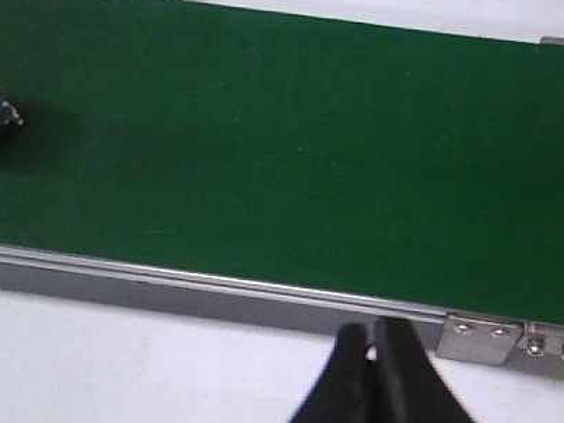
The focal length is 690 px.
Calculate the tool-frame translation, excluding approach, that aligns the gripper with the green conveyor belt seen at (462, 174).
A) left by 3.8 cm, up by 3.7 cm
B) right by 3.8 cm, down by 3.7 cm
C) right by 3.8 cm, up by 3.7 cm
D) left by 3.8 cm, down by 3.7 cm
B)
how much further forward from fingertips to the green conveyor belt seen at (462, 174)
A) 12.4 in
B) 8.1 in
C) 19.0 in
B)
